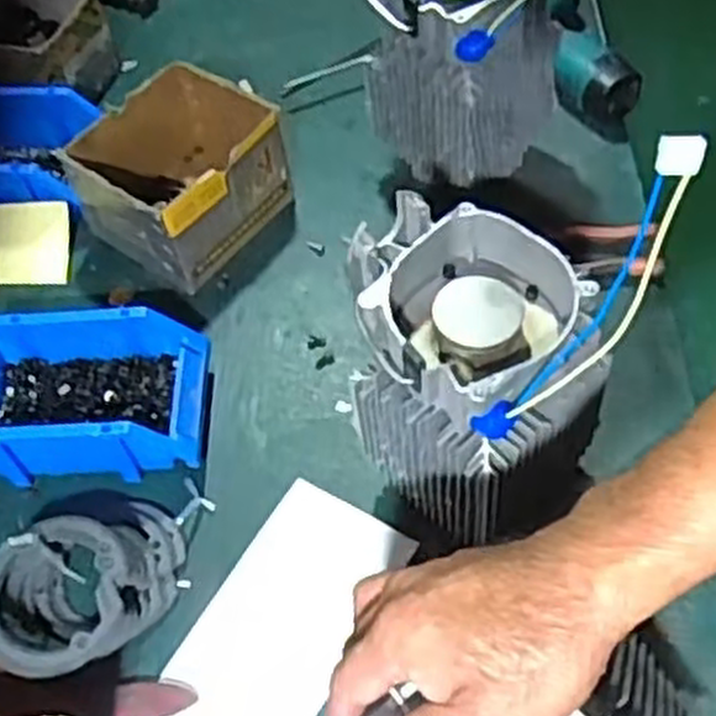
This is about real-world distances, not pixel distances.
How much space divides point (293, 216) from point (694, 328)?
92.2 centimetres

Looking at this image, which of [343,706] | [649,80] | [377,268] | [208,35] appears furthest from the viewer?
[649,80]

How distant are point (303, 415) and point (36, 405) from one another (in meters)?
0.214

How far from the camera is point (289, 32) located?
103.1cm

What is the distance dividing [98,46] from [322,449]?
494 mm

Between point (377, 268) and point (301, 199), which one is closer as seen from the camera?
point (377, 268)

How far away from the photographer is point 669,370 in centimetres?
75.0

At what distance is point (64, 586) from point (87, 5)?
0.574m

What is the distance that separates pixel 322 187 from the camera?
0.888m

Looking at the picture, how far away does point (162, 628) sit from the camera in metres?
0.663

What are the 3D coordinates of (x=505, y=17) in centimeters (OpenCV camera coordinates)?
(10.7, -24.7, 69.5)

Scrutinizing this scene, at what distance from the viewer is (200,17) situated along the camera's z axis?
1.038m

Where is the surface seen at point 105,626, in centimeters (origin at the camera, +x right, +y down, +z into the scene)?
(-16.4, 17.4, 61.5)

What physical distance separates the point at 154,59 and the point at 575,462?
608mm

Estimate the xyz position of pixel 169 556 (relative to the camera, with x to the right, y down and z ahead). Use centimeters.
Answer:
(-13.7, 14.4, 68.8)

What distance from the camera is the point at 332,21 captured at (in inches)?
41.10

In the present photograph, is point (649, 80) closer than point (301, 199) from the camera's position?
No

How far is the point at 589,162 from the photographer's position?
0.876m

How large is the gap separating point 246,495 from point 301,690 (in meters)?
0.152

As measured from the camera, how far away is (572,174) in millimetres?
871

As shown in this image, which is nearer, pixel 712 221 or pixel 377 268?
pixel 377 268

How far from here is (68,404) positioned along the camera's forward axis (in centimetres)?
75.6

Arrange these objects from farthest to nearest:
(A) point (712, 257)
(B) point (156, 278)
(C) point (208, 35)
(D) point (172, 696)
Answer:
(A) point (712, 257), (C) point (208, 35), (B) point (156, 278), (D) point (172, 696)
